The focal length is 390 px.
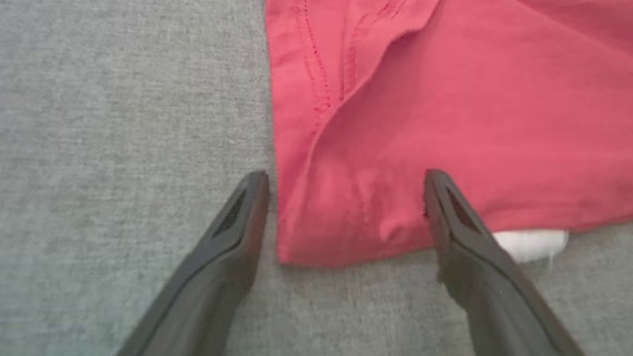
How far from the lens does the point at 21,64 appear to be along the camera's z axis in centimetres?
11.0

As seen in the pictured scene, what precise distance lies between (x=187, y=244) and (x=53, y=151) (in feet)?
0.135

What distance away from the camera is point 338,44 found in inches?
5.33

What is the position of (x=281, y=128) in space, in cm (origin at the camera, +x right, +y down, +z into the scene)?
(-1.0, -1.4, 11.1)

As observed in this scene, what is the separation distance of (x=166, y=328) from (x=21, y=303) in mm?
38

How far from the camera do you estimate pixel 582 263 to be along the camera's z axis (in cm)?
11.2

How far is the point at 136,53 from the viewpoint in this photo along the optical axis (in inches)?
4.70

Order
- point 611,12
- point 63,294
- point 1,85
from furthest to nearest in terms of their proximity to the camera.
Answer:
point 611,12
point 1,85
point 63,294

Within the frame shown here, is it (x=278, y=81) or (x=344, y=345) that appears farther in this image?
(x=278, y=81)

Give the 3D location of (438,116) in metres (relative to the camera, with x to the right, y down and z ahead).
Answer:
(0.041, -0.021, 0.128)

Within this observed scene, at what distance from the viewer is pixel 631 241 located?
120 mm

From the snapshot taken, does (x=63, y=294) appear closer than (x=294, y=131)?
Yes

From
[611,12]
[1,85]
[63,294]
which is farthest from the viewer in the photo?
[611,12]

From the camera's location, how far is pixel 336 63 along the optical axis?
0.130m

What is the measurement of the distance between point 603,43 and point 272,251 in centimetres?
17.1

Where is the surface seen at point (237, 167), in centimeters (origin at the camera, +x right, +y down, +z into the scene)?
(-2.1, -0.3, 10.6)

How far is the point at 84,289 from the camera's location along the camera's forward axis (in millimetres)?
85

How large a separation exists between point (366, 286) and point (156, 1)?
0.117 metres

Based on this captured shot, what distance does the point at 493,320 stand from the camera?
2.67 inches

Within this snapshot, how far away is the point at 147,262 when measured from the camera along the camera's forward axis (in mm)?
90

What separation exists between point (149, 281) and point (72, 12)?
0.304ft

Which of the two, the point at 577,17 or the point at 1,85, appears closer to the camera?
the point at 1,85

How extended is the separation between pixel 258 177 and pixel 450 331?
0.199 feet
